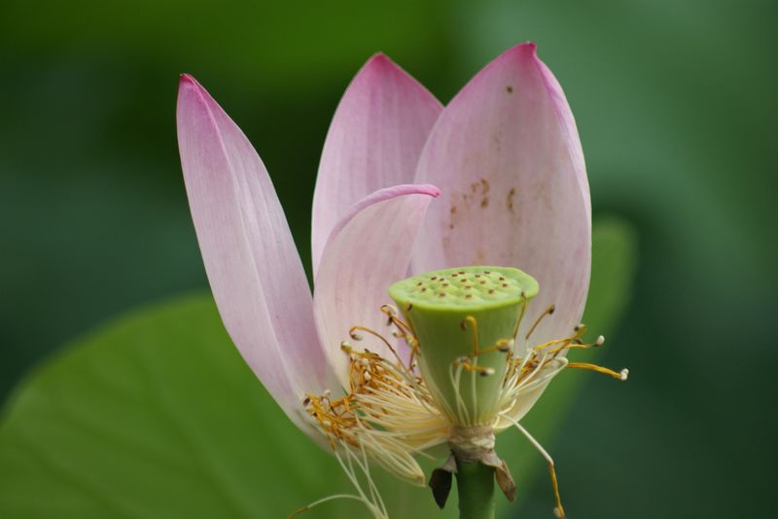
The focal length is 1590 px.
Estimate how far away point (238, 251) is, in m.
0.38
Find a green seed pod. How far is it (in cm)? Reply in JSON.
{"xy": [465, 333], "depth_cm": 36.9}
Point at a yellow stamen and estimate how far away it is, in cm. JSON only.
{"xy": [601, 370], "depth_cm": 38.8}
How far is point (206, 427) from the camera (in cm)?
54.6
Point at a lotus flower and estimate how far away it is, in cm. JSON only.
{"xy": [395, 234], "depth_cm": 39.6}
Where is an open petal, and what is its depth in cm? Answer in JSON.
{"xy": [250, 253], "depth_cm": 38.3}
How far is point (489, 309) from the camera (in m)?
0.36
